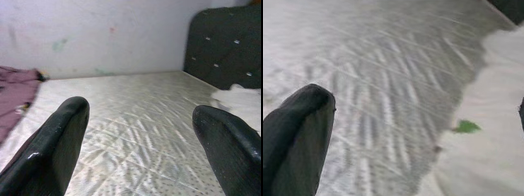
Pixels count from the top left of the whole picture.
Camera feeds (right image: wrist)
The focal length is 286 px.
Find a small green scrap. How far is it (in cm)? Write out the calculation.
Pixel: (466, 127)
Opposite edges: (455, 126), (479, 126)
Size in pixels = 479 - 455 = 24 px
Real size: about 4.1 cm
Distance from the camera = focal length * real size / size in pixels = 286 * 4.1 / 24 = 48.9 cm
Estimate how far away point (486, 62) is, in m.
0.676
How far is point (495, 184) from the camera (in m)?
0.428
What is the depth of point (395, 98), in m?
0.720
